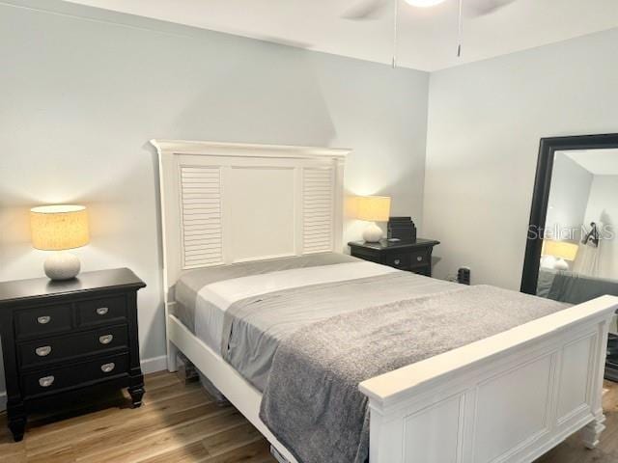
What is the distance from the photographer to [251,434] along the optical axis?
2342mm

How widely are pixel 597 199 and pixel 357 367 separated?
8.54 feet

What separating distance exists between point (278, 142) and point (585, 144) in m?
2.29

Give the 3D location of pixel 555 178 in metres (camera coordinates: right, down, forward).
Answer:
(1.93, -0.41, 3.38)

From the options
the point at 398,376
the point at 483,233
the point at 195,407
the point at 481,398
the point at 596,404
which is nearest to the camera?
the point at 398,376

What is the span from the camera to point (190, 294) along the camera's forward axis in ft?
8.93

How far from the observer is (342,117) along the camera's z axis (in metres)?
3.78

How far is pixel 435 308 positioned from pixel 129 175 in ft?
6.85

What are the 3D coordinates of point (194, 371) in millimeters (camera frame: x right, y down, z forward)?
(-772, 947, 2918)

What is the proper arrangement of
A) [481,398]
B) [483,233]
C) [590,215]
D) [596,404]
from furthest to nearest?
1. [483,233]
2. [590,215]
3. [596,404]
4. [481,398]

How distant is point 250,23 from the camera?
9.44 feet

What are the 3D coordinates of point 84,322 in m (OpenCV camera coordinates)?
(-1.26, 0.51, 2.42)

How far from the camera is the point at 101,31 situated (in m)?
2.67

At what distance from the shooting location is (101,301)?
2455 mm

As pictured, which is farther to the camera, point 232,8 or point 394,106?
point 394,106

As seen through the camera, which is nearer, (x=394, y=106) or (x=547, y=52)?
(x=547, y=52)

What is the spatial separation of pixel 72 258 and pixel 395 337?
193 centimetres

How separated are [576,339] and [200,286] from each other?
205cm

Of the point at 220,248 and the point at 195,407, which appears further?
the point at 220,248

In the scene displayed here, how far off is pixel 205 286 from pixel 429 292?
135 cm

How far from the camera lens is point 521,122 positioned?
3590 mm

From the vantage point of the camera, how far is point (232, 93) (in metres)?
3.16

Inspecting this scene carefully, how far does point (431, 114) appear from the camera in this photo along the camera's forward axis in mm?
4352
